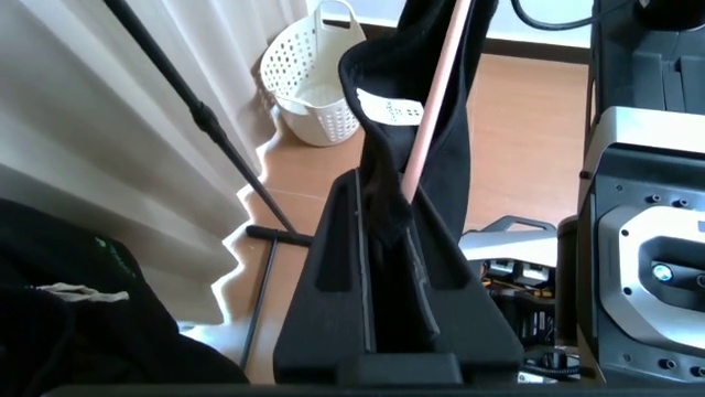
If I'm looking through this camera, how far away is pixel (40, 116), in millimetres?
Depth: 497 millimetres.

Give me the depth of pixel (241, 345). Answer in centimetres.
119.2 centimetres or so.

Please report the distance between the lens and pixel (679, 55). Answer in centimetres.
About 43.0 centimetres.

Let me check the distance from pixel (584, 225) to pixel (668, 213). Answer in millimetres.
~77 millimetres

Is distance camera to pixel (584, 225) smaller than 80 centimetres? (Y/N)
Y

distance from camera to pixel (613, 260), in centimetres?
37.1 centimetres.

